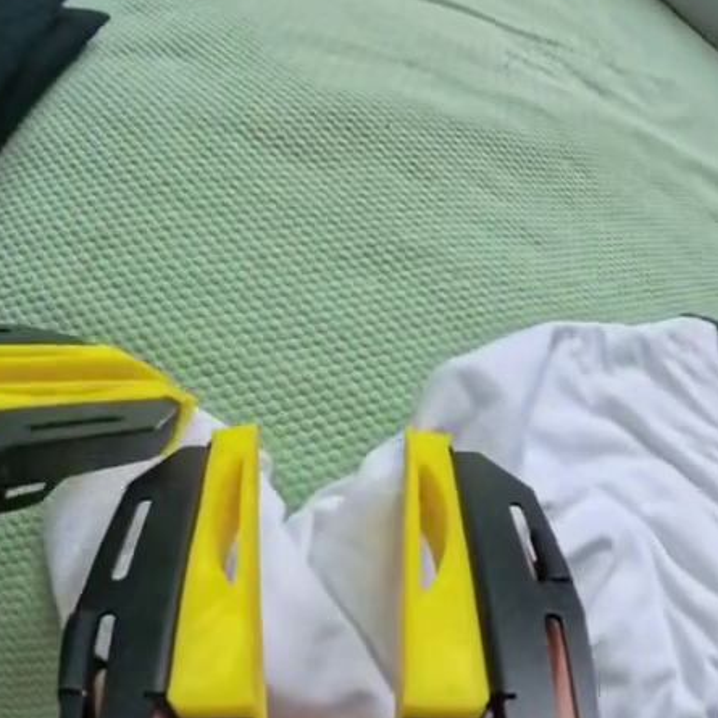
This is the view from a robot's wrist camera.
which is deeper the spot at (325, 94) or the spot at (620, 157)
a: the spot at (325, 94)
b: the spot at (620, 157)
b
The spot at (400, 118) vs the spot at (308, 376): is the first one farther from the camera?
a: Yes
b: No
a
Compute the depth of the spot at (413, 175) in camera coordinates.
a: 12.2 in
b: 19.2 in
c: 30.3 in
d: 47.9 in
a
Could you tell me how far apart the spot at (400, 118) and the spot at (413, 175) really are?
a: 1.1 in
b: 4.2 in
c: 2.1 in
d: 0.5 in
c
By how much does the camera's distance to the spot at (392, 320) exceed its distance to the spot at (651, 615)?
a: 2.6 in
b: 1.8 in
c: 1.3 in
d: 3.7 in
d
